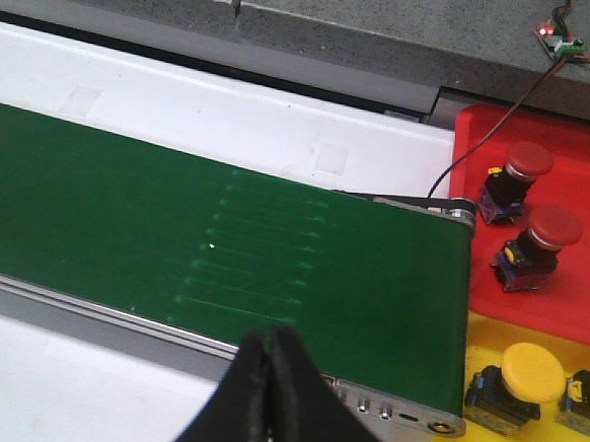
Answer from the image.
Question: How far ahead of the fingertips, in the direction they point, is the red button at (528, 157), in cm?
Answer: Estimated 31.5 cm.

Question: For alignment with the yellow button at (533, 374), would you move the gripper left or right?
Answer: From what I can see, right.

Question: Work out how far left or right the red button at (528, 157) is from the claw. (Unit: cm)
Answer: 21.2 cm right, approximately.

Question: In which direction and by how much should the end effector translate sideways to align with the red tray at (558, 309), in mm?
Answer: 237 mm right.

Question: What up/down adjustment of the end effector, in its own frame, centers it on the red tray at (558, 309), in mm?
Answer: Shift 136 mm down.

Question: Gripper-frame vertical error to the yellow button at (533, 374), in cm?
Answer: Shift 11.6 cm down.

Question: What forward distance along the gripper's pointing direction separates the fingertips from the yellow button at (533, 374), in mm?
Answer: I'd say 157 mm.

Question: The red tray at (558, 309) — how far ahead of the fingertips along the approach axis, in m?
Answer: 0.271 m ahead.

